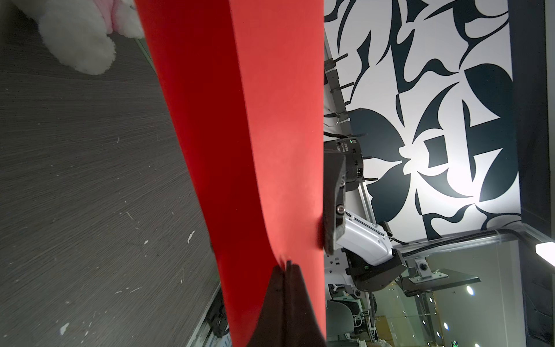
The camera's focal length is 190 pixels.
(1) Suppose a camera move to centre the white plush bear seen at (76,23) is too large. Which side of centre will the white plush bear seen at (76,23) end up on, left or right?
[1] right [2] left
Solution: 1
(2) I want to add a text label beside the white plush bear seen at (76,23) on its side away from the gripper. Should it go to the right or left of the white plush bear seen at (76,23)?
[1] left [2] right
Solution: 1
